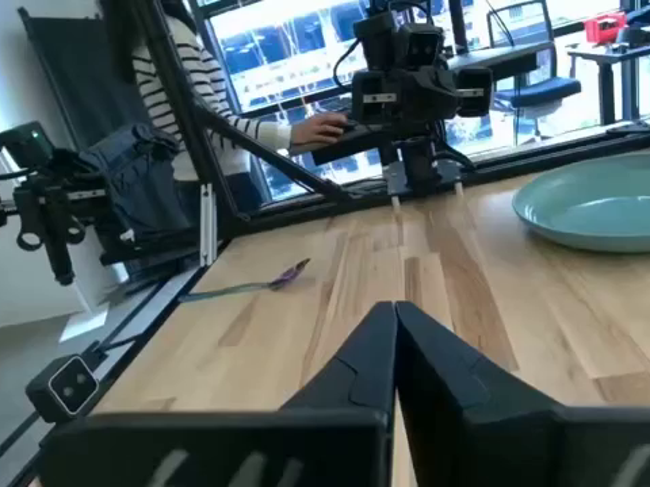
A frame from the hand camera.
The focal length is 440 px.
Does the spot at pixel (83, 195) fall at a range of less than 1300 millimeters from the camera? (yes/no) Yes.
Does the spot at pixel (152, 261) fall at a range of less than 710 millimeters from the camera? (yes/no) No.
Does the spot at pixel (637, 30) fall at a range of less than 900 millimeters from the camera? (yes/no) No.
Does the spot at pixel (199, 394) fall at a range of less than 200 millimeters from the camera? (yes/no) No.
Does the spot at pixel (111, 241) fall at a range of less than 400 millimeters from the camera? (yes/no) No.
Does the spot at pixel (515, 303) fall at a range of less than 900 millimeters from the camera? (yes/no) Yes.
